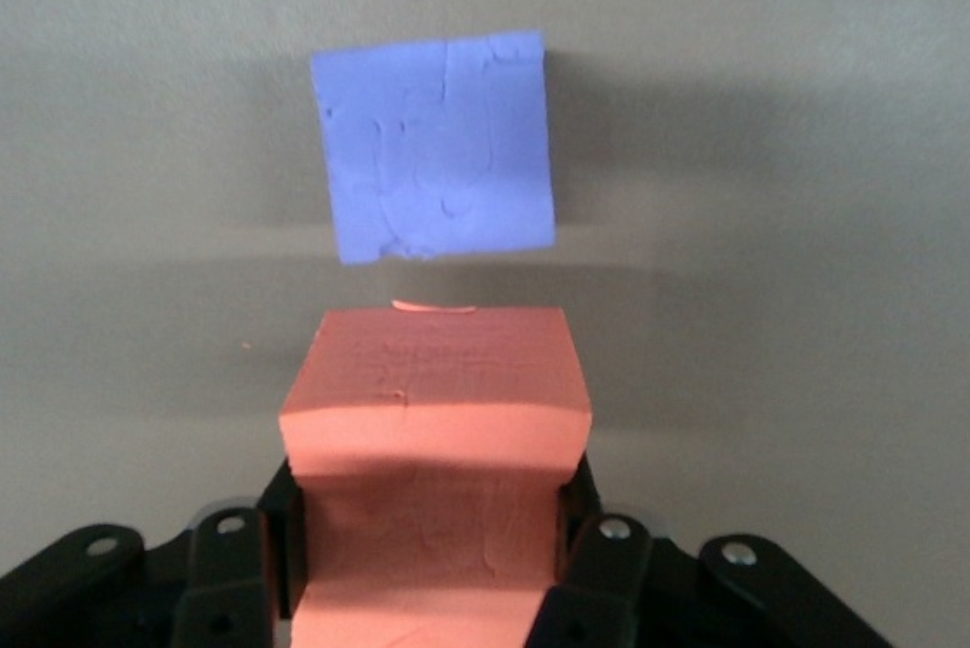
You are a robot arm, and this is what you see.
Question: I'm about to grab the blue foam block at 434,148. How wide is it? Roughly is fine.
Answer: 0.06 meters

